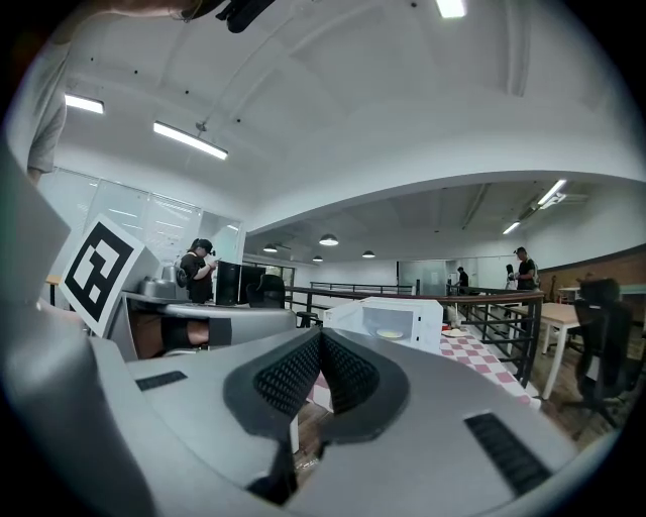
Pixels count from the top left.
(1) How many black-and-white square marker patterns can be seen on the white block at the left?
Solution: There is one marker pattern visible on it.
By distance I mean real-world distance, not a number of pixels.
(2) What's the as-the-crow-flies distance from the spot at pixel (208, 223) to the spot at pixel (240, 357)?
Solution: About 3.72 m.
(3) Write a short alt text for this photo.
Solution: A fisheye view from a gripper in a large white room with desks, office chairs, a checkered tabletop and several people in the background.
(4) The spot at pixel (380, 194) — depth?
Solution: Depth: 1.67 m.
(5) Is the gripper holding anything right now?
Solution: No, there is nothing visible between the gripper's fingers.
